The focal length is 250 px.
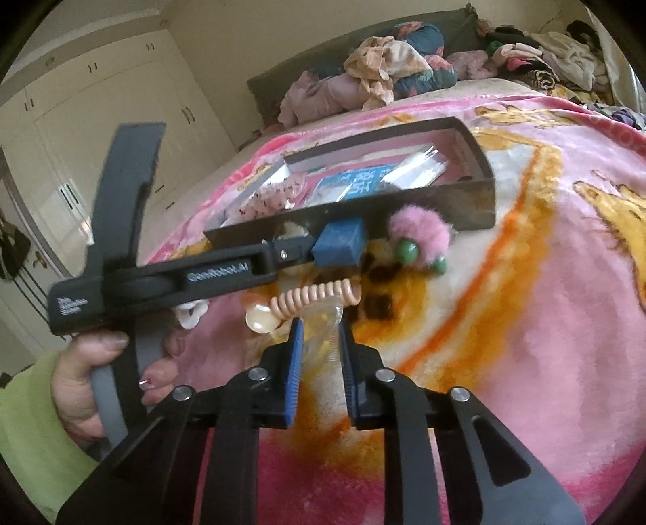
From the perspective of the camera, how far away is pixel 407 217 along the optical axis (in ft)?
0.45

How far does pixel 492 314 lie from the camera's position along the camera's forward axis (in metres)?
0.11

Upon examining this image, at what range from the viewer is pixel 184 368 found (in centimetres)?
17.6

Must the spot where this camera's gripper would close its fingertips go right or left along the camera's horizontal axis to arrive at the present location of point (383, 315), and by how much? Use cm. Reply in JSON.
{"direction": "right", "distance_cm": 3.5}

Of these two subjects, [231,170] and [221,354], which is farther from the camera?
[231,170]

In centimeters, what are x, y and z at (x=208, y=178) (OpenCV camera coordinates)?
(-64.9, -49.9, 126.1)

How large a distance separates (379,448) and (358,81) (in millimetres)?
1347

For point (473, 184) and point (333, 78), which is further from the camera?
point (333, 78)

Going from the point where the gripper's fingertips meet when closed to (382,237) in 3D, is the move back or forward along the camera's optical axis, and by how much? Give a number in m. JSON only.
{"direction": "forward", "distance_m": 0.060}

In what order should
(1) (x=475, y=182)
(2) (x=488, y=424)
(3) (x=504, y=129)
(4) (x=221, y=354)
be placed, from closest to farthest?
1. (2) (x=488, y=424)
2. (1) (x=475, y=182)
3. (4) (x=221, y=354)
4. (3) (x=504, y=129)

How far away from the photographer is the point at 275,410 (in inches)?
2.49

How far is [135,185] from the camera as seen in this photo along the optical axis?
0.10 m

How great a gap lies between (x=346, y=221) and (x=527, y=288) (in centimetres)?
13.4

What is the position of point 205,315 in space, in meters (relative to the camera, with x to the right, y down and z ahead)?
(-0.110, 0.047, 0.215)

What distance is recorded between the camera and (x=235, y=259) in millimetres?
116

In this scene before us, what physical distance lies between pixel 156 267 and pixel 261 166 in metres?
0.65

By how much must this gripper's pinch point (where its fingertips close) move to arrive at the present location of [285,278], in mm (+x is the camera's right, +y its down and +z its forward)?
(-30, -26, 73)

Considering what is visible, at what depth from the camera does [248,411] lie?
5.9 centimetres

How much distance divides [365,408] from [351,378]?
1.3 cm

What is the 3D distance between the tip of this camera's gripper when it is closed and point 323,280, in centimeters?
5.7

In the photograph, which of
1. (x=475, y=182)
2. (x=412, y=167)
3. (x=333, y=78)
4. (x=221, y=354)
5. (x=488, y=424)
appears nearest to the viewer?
(x=488, y=424)

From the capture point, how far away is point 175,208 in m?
1.02

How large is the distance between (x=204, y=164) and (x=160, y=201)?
2.324 feet

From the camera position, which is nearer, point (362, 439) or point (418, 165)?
point (362, 439)

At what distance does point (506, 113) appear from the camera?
318 millimetres

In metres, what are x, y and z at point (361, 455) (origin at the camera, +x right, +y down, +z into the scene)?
(0.019, 0.086, 0.087)

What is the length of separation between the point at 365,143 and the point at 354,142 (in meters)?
0.02
